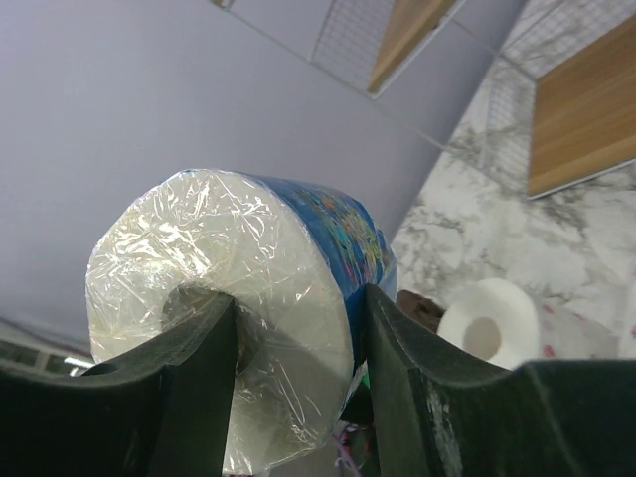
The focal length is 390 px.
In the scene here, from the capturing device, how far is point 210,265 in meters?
0.127

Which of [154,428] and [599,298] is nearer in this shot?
[154,428]

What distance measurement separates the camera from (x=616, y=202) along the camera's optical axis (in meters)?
0.381

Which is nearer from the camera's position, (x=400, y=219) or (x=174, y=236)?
(x=174, y=236)

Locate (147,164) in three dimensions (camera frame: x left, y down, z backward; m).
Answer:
(0.310, -0.137, -0.696)

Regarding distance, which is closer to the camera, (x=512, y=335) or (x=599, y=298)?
(x=512, y=335)

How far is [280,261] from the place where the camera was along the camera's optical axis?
119 mm

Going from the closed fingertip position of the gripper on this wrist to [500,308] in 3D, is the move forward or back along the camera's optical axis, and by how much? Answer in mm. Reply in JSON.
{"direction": "forward", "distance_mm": 163}

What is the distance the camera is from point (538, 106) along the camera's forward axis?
1.700ft

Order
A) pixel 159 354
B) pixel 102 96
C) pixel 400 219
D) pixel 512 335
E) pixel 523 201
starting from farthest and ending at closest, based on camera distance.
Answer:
pixel 400 219 → pixel 102 96 → pixel 523 201 → pixel 512 335 → pixel 159 354

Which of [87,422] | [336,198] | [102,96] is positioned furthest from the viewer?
[102,96]

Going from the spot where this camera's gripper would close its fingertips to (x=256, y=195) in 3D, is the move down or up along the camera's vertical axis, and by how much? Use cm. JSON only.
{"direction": "up", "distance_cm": 3.4}

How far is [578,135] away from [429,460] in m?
0.491

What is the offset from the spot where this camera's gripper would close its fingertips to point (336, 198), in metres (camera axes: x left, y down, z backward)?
(-0.013, -0.038, -0.021)

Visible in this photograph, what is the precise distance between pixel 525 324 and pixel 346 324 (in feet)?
0.738

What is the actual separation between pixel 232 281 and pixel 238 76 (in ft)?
2.101

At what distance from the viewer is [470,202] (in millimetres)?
594

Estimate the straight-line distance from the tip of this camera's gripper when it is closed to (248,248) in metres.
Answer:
0.036

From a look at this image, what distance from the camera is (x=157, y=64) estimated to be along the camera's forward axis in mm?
649

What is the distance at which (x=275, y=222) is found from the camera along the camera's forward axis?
11.9 cm

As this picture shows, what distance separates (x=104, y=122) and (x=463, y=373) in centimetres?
74.9

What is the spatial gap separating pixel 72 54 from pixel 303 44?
37.8 centimetres

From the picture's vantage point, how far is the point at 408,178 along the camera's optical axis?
79.1 cm

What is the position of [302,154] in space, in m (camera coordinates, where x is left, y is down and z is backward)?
(0.034, -0.163, -0.740)

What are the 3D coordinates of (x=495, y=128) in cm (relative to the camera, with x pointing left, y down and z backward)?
(-27.5, -17.6, -61.0)

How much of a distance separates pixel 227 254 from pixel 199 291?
1.7cm

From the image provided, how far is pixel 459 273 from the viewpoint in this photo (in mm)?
551
